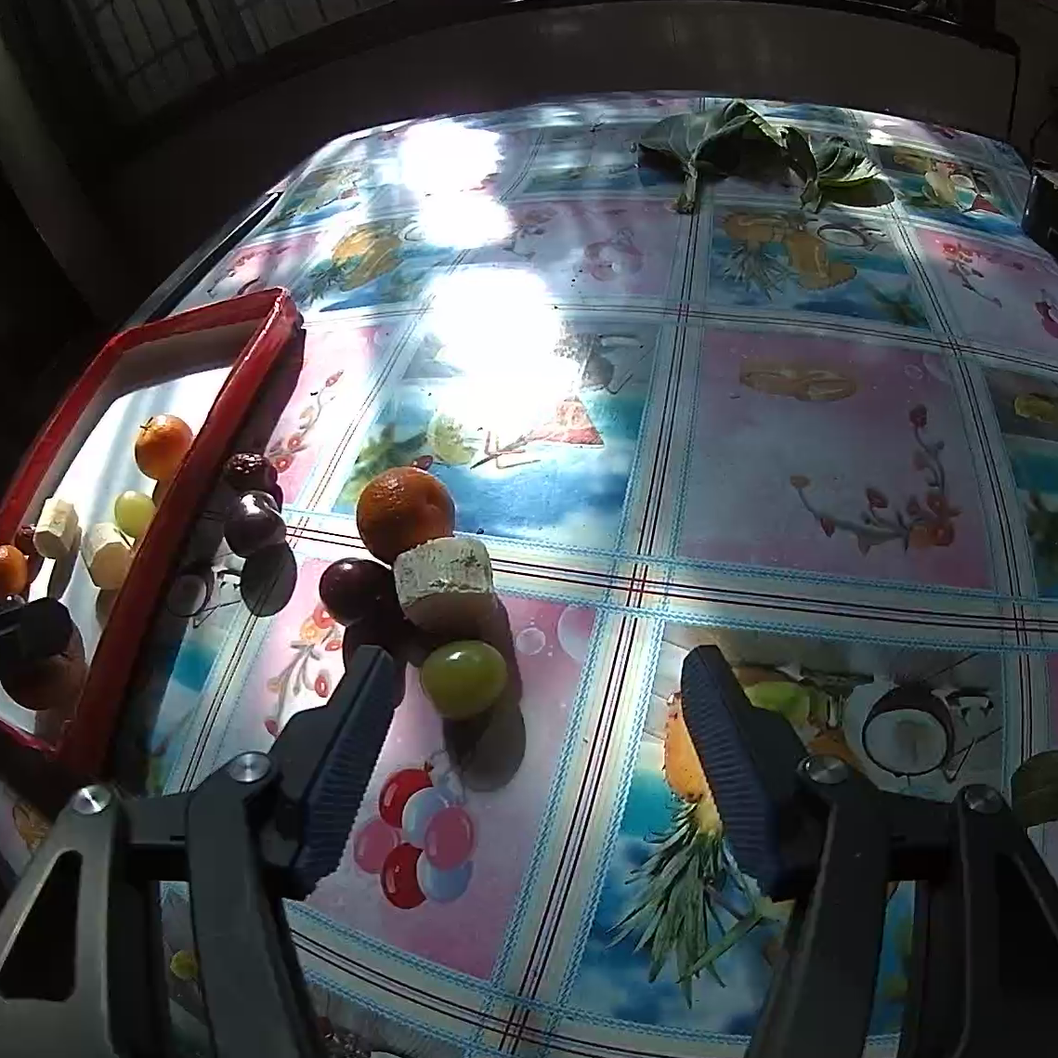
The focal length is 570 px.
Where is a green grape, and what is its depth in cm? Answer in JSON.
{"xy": [461, 679], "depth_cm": 16.1}
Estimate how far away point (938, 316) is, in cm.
23.6
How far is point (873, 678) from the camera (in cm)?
15.2
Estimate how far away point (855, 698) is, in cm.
15.0
